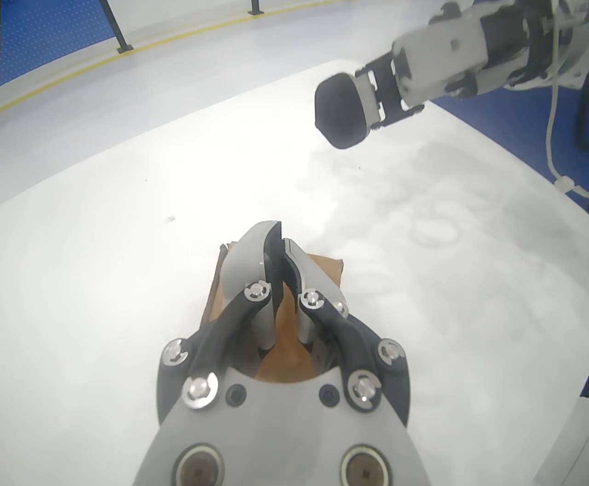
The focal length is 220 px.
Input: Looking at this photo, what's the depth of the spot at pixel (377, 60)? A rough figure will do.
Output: The camera is 0.16 m from the spot at pixel (377, 60).
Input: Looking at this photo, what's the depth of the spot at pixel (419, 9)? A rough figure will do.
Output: The camera is 2.43 m from the spot at pixel (419, 9).
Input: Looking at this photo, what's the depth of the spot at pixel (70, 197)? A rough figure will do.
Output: The camera is 0.28 m from the spot at pixel (70, 197).
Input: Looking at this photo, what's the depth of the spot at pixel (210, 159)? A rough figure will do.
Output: The camera is 0.31 m from the spot at pixel (210, 159).
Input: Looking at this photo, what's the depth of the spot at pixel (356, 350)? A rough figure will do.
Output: The camera is 0.07 m from the spot at pixel (356, 350).
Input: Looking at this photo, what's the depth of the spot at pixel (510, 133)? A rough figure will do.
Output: The camera is 0.32 m from the spot at pixel (510, 133).
